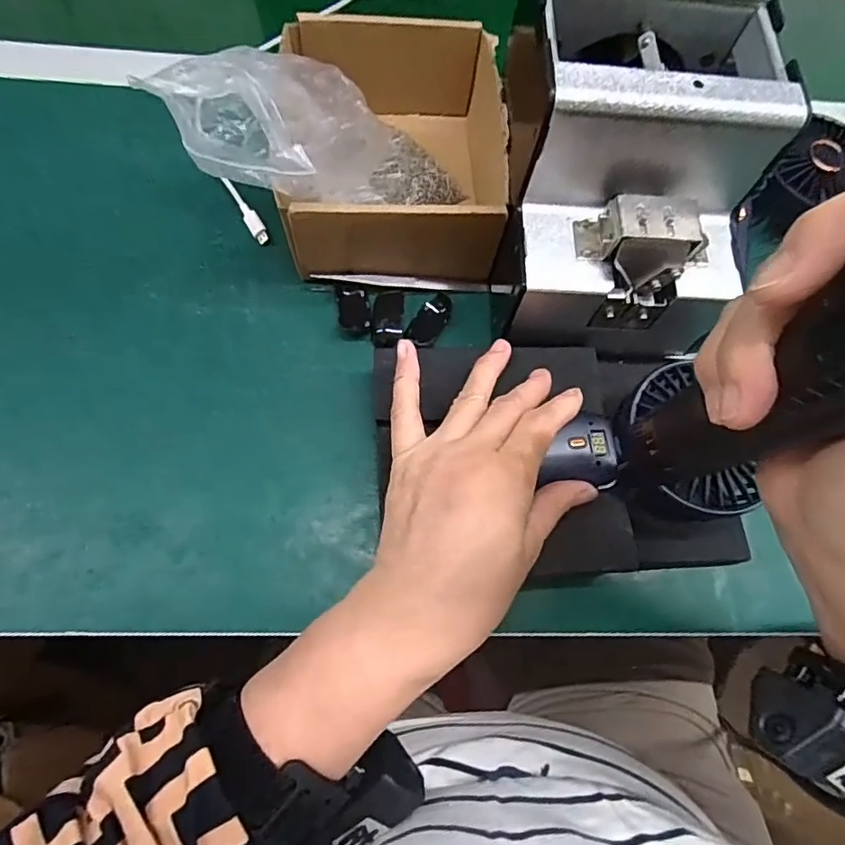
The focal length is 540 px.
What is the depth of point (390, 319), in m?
0.359
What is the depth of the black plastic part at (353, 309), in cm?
36.3
